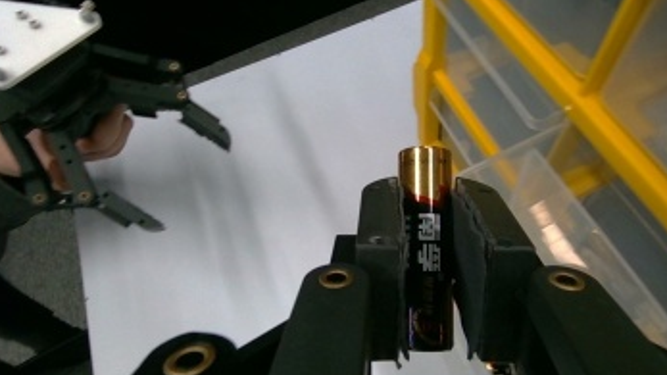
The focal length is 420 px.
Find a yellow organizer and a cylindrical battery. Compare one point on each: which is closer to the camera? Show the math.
Yellow organizer: pixel (606, 52), depth ≈ 15.6 cm
Cylindrical battery: pixel (425, 160), depth ≈ 10.0 cm
Comparison: 10.0 < 15.6
Closer to the camera: cylindrical battery
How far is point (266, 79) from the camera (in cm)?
48.4
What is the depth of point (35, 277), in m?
1.036
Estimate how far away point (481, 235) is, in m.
0.076
